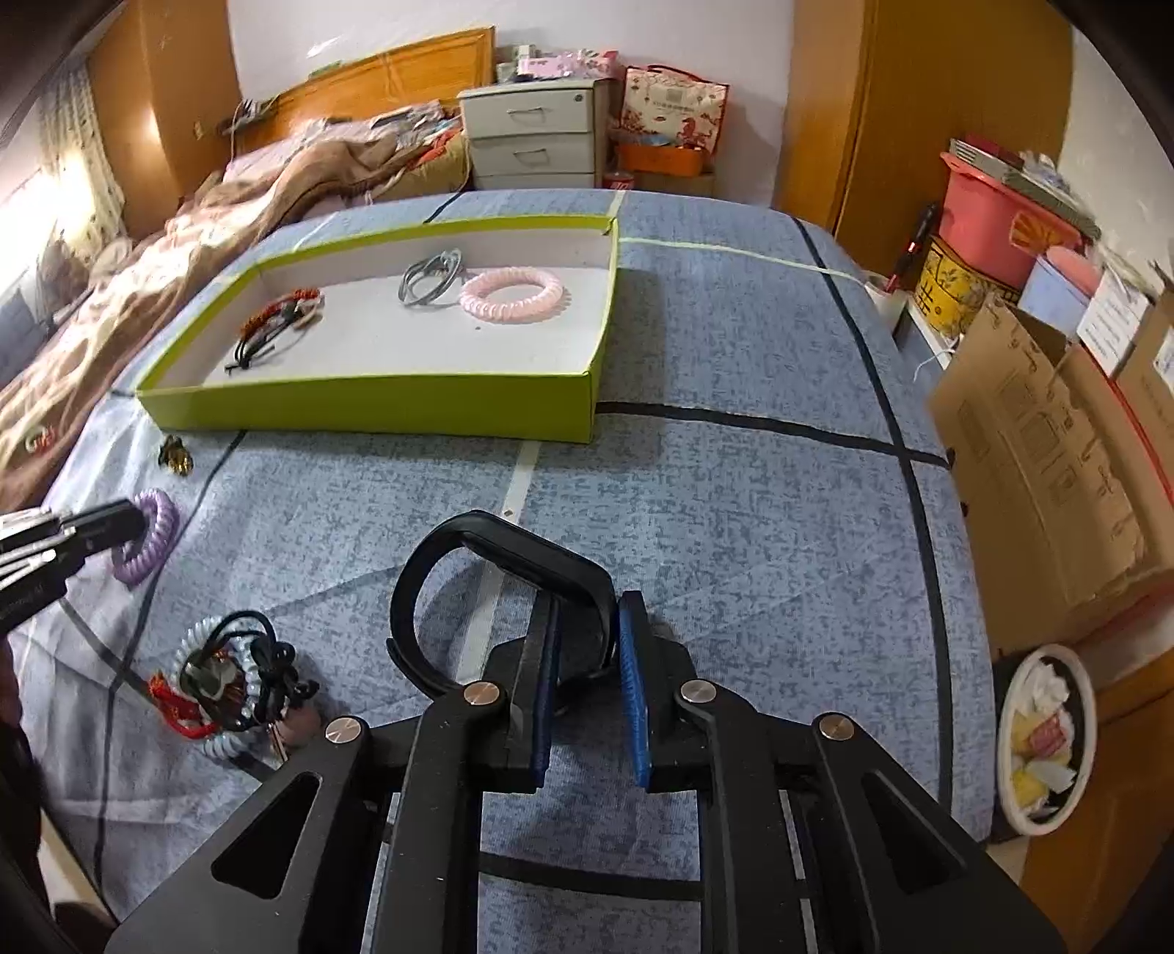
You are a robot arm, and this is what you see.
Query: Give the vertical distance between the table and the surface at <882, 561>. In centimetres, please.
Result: Its height is 0.0 cm.
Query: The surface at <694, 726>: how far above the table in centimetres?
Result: Its height is 4.3 cm.
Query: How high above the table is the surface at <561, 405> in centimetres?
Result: Its height is 1.9 cm.
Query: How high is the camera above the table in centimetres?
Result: The camera is at 12.6 cm.
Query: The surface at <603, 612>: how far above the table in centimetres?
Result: Its height is 1.6 cm.
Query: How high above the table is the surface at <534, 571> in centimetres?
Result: Its height is 1.8 cm.
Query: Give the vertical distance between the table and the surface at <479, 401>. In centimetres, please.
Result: Its height is 2.1 cm.
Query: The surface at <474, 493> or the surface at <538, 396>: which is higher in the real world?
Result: The surface at <538, 396> is higher.
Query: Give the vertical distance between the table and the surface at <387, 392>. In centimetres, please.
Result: Its height is 2.6 cm.
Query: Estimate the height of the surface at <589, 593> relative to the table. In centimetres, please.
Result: It's 1.7 cm up.
